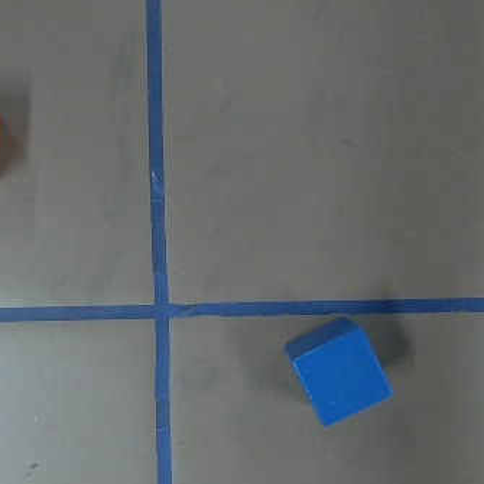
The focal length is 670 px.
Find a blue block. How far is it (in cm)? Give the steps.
Position in the image: (335, 361)
Edges: (318, 328), (359, 411)
Size in the image = √((359 − 318)² + (411 − 328)²) = 93 px
Real size ≈ 6.0 cm
Distance from the camera = focal length × real size / size in the image = 670 × 6.0 / 93 = 43.2 cm
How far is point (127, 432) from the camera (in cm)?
48.0
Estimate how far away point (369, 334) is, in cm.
47.2
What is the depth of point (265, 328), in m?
0.473
